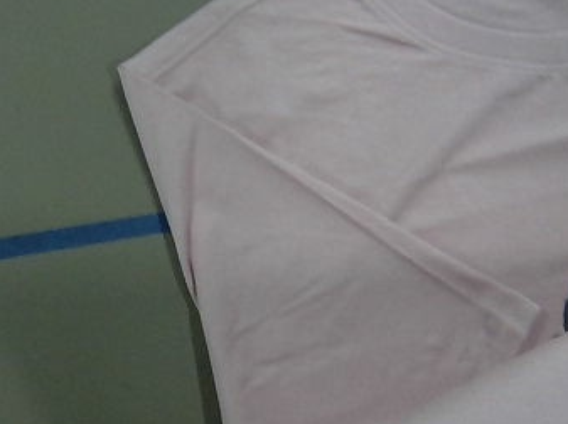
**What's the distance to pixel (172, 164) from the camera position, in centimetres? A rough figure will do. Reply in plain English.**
Looks like 37 centimetres.

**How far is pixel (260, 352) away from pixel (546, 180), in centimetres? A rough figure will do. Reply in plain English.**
That's roughly 16 centimetres.

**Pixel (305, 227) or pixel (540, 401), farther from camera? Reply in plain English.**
Pixel (305, 227) is the farther one.

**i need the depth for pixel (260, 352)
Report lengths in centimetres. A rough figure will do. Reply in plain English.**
The camera is 36 centimetres from pixel (260, 352).

